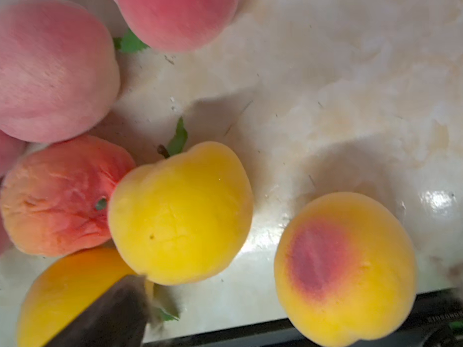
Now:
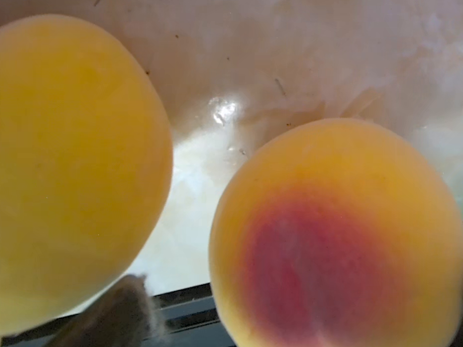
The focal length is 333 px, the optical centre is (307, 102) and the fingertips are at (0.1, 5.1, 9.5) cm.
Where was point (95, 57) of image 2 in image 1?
[227, 158]
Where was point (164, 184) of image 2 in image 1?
[249, 222]
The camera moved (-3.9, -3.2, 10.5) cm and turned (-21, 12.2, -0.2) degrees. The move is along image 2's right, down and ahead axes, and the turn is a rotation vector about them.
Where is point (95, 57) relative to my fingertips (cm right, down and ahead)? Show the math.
In image 1: (227, 158)
Lens distortion: small
Corrected for the turn = (227, 158) rotated by (21, -12.2, 0.2) degrees = (145, 33)
Parallax in x = 145 − 95 = 50 px
Pixels from centre = 145 − 307 = -162 px
Depth = (focal length × move right − pixels from centre × move ahead) / parallax = (333 × (-3.9) − (-162) × 10.5) / 50 = (-1298.7 − (-1701)) / 50 = 402.3 / 50 = 8.0 cm
Right of the camera = (x − centre x) × depth / focal length = (95 − 307) × 8.0 / 333 = -5.1 cm
Down from the camera = (y − centre y) × depth / focal length = (57 − 102) × 8.0 / 333 = -1.1 cm
From the fingertips = (right, down, depth) − fingertips = (-5.1, -1.1, 8.0) − (0.1, 5.1, 9.5) = (-5.2, -6.2, -1.5) cm
Between the fingers? no
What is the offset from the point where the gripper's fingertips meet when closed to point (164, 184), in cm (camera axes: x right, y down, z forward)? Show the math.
In image 1: (249, 222)
Lens distortion: small, but non-square pixels can throw off triangulation
Depth ≈ 10.4 cm
Right of the camera ≈ -4.5 cm
Down from the camera ≈ 2.4 cm
From the fingertips = (right, down, depth) − fingertips = (-4.5, 2.4, 10.4) − (0.1, 5.1, 9.5) = (-4.6, -2.7, 0.9) cm
Between the fingers? no
